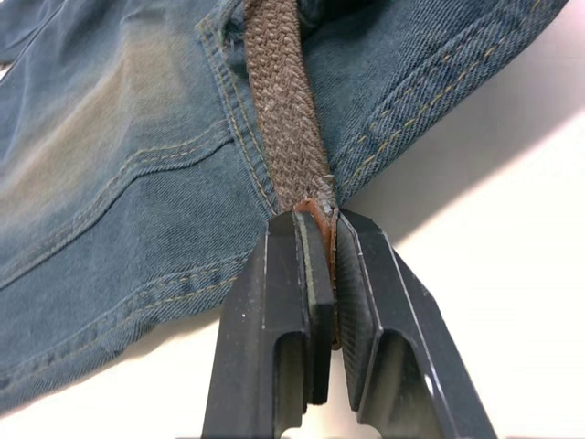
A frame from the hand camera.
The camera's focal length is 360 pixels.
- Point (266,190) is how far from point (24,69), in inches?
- About 10.1 inches.
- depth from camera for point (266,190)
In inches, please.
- About 4.6 inches.
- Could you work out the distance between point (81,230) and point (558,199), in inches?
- About 7.4 inches.
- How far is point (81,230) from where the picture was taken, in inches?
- About 6.6 inches.
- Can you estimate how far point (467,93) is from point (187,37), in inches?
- About 5.0 inches.
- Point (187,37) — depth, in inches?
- About 6.4 inches.
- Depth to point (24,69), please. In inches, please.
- About 10.2 inches.
